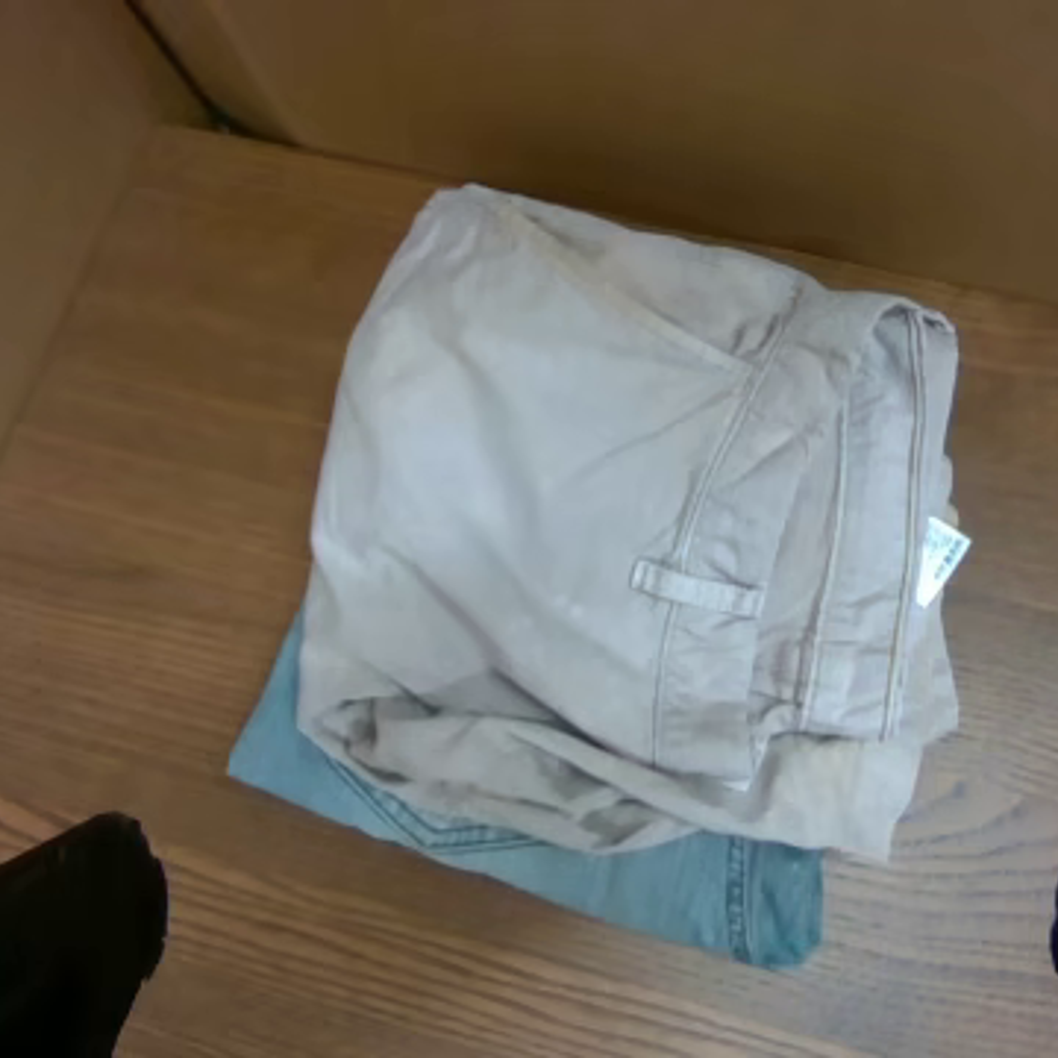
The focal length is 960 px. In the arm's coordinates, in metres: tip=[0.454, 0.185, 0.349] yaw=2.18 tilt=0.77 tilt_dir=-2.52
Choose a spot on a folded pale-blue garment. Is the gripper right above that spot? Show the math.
Folded pale-blue garment: at (545, 853)
Where the gripper would land: (614, 850)
Error right in the image ~ -0.029 m
Error up in the image ~ -0.002 m
Image right, in the arm's axes = (cos(yaw), sin(yaw)) = (cos(2.18), sin(2.18)) = (-0.572, 0.820)
Image up, in the arm's axes = (-sin(yaw), cos(yaw)) = (-0.820, -0.572)
Move = error right * image right + error up * image up = -0.029 * (-0.572, 0.820) + (-0.002) * (-0.820, -0.572) = (0.018, -0.023) m
Goal = tip + move = (0.454, 0.185) + (0.018, -0.023) = (0.472, 0.162) m
Length of the move = sqrt(0.018**2 + (-0.023)**2) = 0.029 m
Lined up (within 0.02 m)? 0.029 >= 0.02, so no
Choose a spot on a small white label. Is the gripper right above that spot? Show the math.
Small white label: at (944, 559)
Where the gripper would land: (614, 850)
Error right in the image ~ 0.144 m
Error up in the image ~ 0.123 m
Image right, in the arm's axes = (cos(yaw), sin(yaw)) = (cos(2.18), sin(2.18)) = (-0.572, 0.820)
Image up, in the arm's axes = (-sin(yaw), cos(yaw)) = (-0.820, -0.572)
Move = error right * image right + error up * image up = 0.144 * (-0.572, 0.820) + 0.123 * (-0.820, -0.572) = (-0.183, 0.048) m
Goal = tip + move = (0.454, 0.185) + (-0.183, 0.048) = (0.271, 0.233) m
Length of the move = sqrt((-0.183)**2 + 0.048**2) = 0.189 m
Lined up (within 0.02 m)? 0.189 >= 0.02, so no
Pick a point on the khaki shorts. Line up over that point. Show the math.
Khaki shorts: at (606, 530)
Where the gripper would land: (614, 850)
Error right in the image ~ -0.004 m
Error up in the image ~ 0.127 m
Image right, in the arm's axes = (cos(yaw), sin(yaw)) = (cos(2.18), sin(2.18)) = (-0.572, 0.820)
Image up, in the arm's axes = (-sin(yaw), cos(yaw)) = (-0.820, -0.572)
Move = error right * image right + error up * image up = -0.004 * (-0.572, 0.820) + 0.127 * (-0.820, -0.572) = (-0.102, -0.076) m
Goal = tip + move = (0.454, 0.185) + (-0.102, -0.076) = (0.352, 0.109) m
Length of the move = sqrt((-0.102)**2 + (-0.076)**2) = 0.127 m
Lined up already (within 0.02 m)? 0.127 >= 0.02, so no
